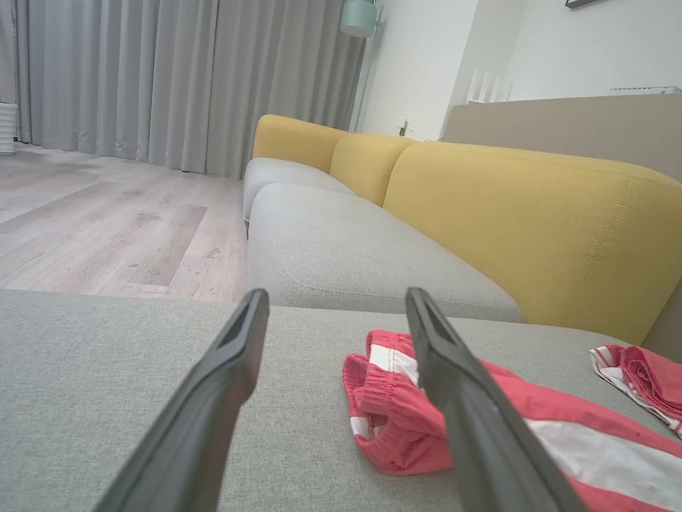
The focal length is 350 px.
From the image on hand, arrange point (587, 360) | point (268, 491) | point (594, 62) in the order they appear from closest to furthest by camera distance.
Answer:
point (268, 491) < point (587, 360) < point (594, 62)

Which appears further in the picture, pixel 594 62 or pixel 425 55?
pixel 425 55

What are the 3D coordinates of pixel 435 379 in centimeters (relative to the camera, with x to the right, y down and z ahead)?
(2.2, 2.9, 8.0)

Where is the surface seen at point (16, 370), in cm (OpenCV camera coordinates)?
(-23.7, 8.4, 23.7)

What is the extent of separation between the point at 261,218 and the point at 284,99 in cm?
267.0

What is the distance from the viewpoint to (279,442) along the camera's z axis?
22.5 centimetres

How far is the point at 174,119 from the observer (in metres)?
3.18

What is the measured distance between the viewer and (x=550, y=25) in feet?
5.30

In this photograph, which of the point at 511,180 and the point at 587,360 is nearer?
the point at 587,360

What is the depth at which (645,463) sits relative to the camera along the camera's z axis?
0.22 meters

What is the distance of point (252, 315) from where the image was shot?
0.308ft

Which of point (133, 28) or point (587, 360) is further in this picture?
point (133, 28)

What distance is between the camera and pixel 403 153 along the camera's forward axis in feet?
5.32

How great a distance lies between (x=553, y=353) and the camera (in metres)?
0.46

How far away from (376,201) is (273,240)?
1045 millimetres

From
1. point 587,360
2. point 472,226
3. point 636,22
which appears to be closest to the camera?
point 587,360

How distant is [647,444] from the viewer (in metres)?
0.23

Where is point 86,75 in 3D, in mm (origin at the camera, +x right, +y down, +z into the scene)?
(-2172, -1540, 2903)

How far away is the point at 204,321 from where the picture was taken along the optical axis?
0.35m

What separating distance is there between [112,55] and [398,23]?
7.925 feet

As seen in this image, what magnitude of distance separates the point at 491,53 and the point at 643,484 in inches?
80.90

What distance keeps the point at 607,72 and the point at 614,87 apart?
10.3cm

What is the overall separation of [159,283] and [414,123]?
1.76 m
